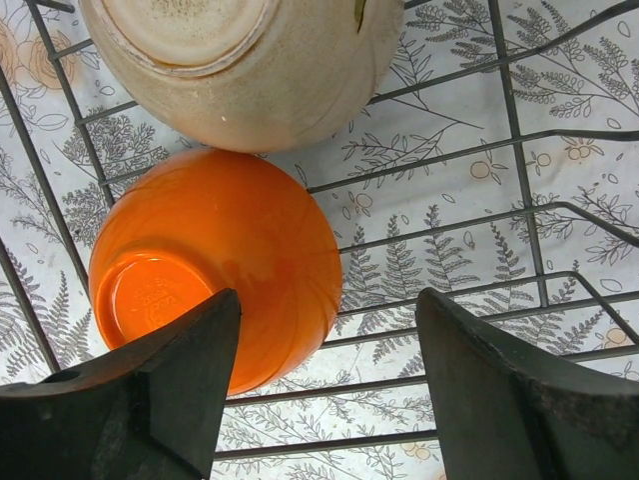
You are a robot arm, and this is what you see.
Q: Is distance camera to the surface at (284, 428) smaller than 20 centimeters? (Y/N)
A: N
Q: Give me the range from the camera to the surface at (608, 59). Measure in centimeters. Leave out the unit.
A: 17.5
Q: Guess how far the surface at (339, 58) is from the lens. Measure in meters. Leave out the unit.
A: 0.132
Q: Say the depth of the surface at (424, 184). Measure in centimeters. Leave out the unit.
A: 20.5
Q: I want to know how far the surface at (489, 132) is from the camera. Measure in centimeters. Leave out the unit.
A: 19.3
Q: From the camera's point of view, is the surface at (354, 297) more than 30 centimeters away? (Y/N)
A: N
